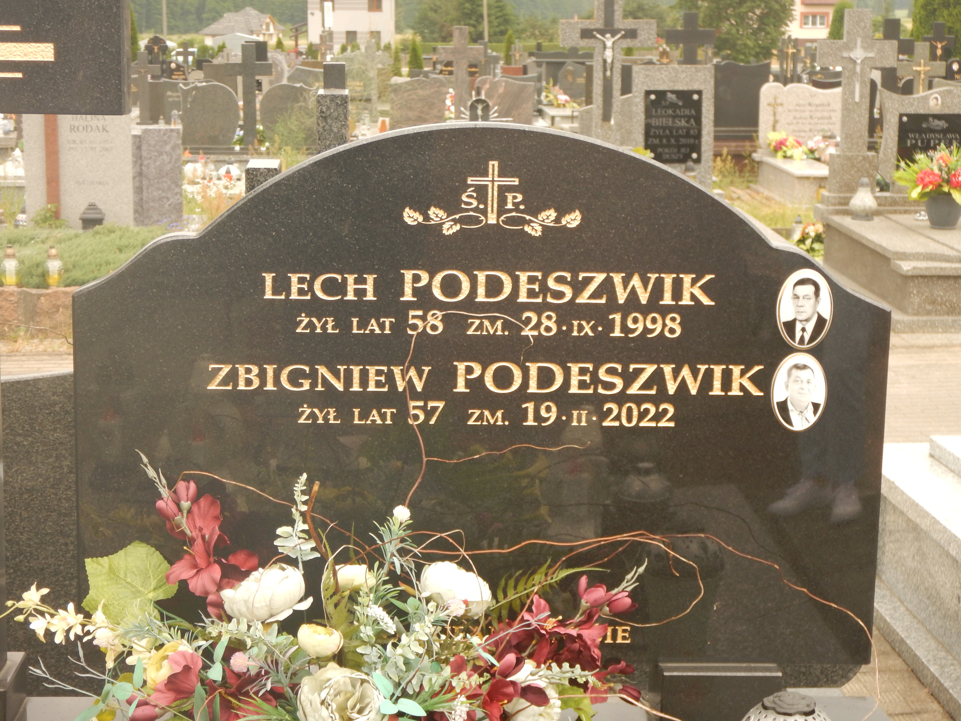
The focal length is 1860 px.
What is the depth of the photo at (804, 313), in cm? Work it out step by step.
Opposite edges: (804, 268), (804, 348)
Physical size ≈ 12.6 cm
Size in pixels = 348 − 268 = 80 px
Distance = focal length × physical size / size in pixels = 1860 × 12.6 / 80 = 292.9 cm
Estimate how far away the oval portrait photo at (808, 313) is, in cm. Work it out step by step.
Opposite edges: (805, 268), (804, 349)
Physical size ≈ 12.7 cm
Size in pixels = √((805 − 804)² + (349 − 268)²) = 81 px
Distance = focal length × physical size / size in pixels = 1860 × 12.7 / 81 = 291.6 cm
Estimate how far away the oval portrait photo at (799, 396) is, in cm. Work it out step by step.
Opposite edges: (799, 352), (799, 431)
Physical size ≈ 12.4 cm
Size in pixels = 431 − 352 = 79 px
Distance = focal length × physical size / size in pixels = 1860 × 12.4 / 79 = 291.9 cm
